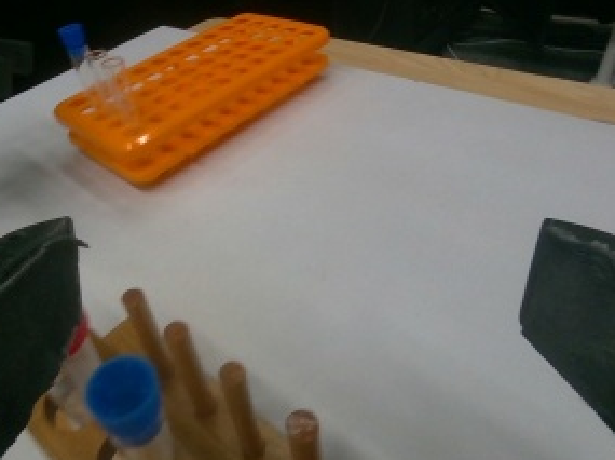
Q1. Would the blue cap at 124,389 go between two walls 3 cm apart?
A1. yes

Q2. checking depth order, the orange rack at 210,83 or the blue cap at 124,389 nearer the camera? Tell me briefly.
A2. I'd say the blue cap.

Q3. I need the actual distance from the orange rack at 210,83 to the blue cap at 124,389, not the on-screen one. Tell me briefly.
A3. Close to 32.5 cm.

